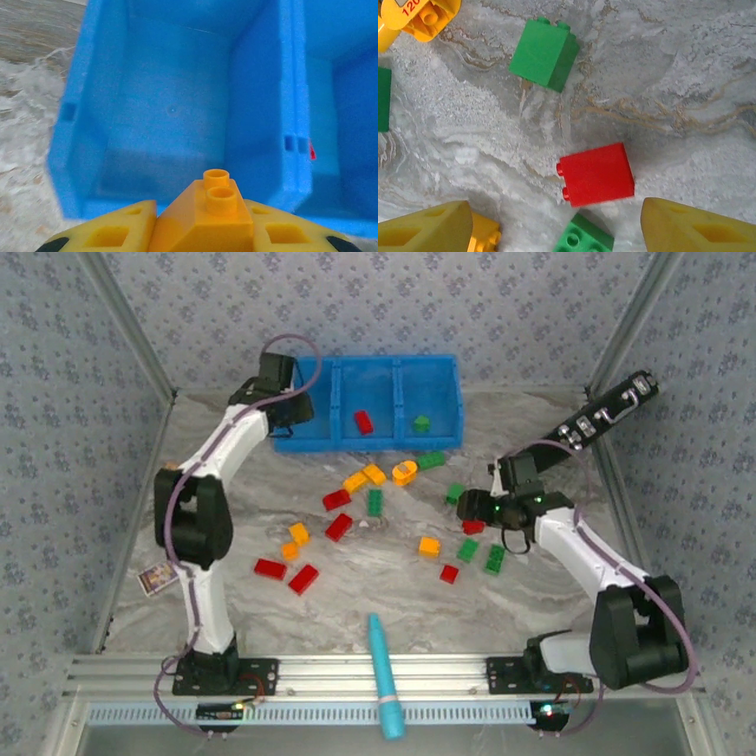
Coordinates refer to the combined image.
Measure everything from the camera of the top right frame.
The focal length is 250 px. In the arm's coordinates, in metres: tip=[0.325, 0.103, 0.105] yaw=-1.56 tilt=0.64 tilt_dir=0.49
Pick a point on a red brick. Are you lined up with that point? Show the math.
Red brick: at (596, 173)
Spot straight below the gripper: (587, 187)
Gap right in the image ≈ 0.006 m
Gap up in the image ≈ 0.008 m
Image right, in the arm's axes = (cos(yaw), sin(yaw)) = (cos(-1.56), sin(-1.56)) = (0.011, -1.000)
Image up, in the arm's axes = (-sin(yaw), cos(yaw)) = (1.000, 0.011)
Move = gap right * image right + gap up * image up = 0.006 * (0.011, -1.000) + 0.008 * (1.000, 0.011) = (0.008, -0.006) m
Target = tip + move = (0.325, 0.103) + (0.008, -0.006) = (0.333, 0.097) m
Length of the move = sqrt(0.008^2 + (-0.006)^2) = 0.010 m
Lined up (within 0.02 m)? 0.010 < 0.02, so yes
